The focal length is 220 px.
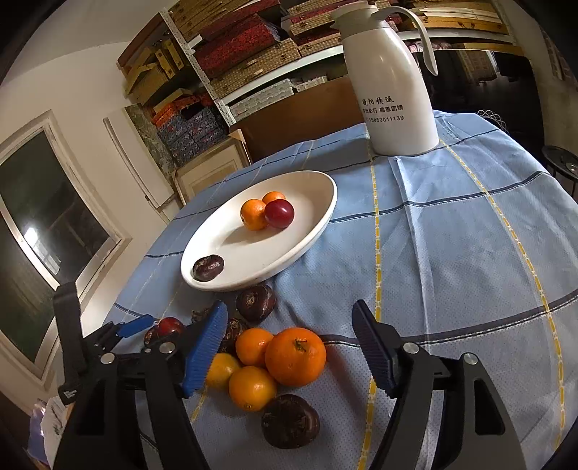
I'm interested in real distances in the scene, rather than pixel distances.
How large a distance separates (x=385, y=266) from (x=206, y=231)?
310 mm

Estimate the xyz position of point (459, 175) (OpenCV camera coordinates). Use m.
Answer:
(0.237, -0.100, 0.235)

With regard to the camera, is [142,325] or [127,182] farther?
[127,182]

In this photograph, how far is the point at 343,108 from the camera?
0.958 metres

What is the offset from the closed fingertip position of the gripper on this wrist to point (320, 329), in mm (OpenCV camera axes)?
(24, 34, 50)

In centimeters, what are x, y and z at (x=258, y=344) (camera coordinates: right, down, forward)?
(-2.6, 7.8, 16.5)

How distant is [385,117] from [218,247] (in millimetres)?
357

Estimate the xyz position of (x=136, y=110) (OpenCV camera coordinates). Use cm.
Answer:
(-115.0, -100.8, 111.6)

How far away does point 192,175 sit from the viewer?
4.478 feet

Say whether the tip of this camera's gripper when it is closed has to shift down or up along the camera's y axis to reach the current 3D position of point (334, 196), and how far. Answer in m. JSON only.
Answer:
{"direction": "up", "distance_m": 0.096}

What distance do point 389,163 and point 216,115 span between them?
50.55 inches

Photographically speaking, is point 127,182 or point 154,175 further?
point 154,175

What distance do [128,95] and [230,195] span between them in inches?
61.36

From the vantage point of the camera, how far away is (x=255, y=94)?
1040 millimetres

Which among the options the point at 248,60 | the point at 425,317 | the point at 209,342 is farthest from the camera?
the point at 248,60

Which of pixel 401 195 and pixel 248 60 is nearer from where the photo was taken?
pixel 401 195

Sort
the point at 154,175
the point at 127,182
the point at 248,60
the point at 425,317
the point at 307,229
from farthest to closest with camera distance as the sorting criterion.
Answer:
the point at 154,175
the point at 127,182
the point at 248,60
the point at 307,229
the point at 425,317

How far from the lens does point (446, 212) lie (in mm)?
205

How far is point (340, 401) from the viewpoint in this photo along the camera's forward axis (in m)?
0.128

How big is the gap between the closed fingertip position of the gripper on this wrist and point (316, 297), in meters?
0.087

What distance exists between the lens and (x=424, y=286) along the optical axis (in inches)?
6.44

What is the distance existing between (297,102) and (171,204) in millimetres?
1128

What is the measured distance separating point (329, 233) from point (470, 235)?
16.8 centimetres

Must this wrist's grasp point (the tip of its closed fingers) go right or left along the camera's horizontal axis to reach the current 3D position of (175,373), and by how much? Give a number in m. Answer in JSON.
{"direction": "left", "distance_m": 0.043}

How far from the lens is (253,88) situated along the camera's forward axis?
98.4 cm

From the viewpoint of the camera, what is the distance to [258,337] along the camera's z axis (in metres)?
0.170

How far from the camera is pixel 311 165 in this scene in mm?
478
